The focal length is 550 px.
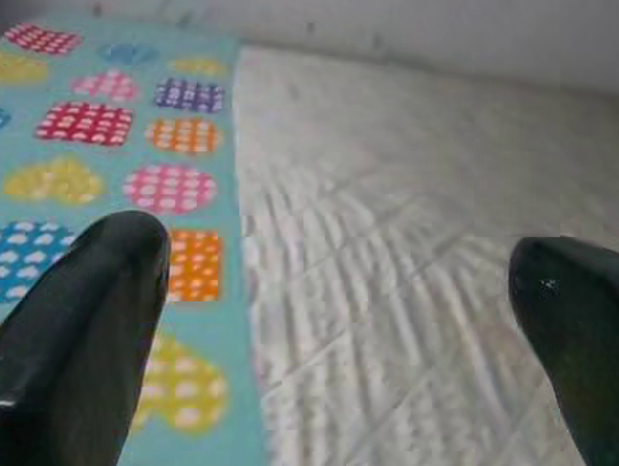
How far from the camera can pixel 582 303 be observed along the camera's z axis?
7.9 centimetres

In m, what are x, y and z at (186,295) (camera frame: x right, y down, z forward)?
(-0.129, 0.065, 0.576)

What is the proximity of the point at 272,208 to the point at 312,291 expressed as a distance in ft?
0.560

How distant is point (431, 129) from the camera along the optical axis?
107.9 centimetres

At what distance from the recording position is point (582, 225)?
86.2 centimetres

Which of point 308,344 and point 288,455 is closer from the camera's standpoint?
point 288,455

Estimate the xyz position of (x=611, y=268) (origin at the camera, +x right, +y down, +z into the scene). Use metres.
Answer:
(0.043, 0.005, 0.077)

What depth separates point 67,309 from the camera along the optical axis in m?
0.067

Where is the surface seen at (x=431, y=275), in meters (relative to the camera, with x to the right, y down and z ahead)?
(0.152, 0.052, 0.682)

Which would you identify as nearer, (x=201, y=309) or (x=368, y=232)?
(x=201, y=309)

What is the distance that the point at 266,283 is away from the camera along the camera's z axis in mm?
612

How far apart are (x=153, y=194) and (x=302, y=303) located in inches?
10.43

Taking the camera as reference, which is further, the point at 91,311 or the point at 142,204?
the point at 142,204

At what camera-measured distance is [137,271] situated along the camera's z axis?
0.083 m

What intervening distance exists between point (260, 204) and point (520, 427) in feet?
1.361

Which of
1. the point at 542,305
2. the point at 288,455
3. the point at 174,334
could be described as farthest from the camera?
the point at 174,334

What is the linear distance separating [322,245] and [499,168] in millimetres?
458

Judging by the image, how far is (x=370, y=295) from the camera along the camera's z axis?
62.8cm

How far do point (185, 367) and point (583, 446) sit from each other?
0.452m

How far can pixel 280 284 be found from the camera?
2.023 feet

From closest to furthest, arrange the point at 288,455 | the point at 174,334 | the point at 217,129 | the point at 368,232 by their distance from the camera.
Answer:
the point at 288,455 < the point at 174,334 < the point at 368,232 < the point at 217,129

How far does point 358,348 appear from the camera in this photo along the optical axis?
556mm

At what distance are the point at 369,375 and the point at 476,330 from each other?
15.4 centimetres
